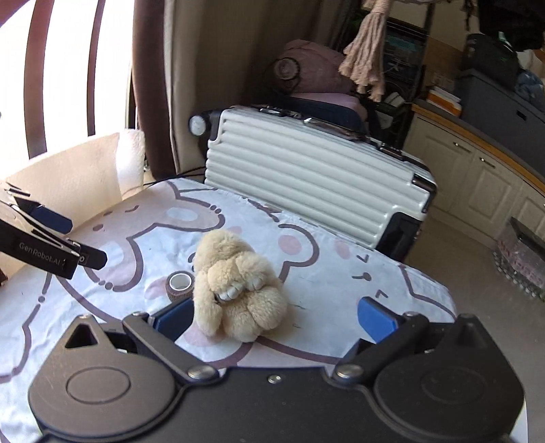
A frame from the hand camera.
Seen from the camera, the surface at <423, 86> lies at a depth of 1.07m.
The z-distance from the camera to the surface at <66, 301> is 0.25m.
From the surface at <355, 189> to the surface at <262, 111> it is 0.27m.
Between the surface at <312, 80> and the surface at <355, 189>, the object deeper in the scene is the surface at <312, 80>.
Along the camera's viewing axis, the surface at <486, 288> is 0.77m out.
